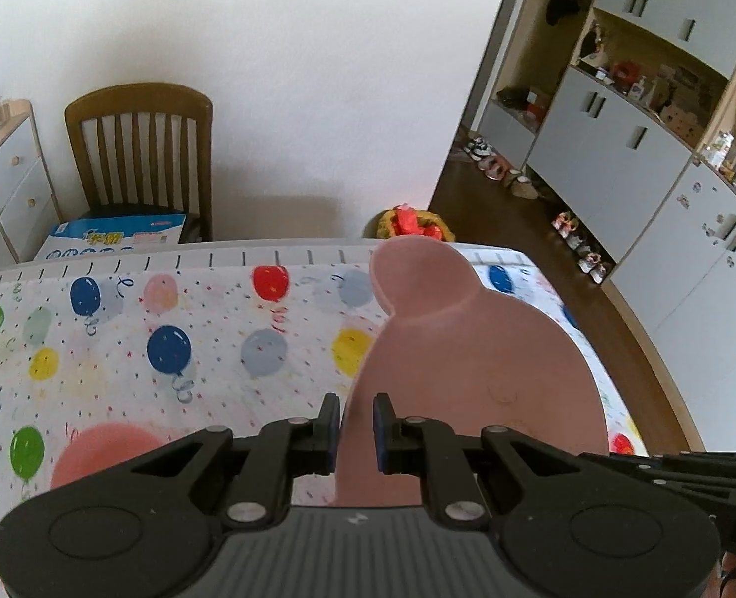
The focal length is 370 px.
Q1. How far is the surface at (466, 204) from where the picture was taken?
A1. 82.5 in

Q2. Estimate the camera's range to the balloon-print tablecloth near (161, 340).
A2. 12.5 in

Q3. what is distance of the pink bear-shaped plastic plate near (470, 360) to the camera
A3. 8.3 in

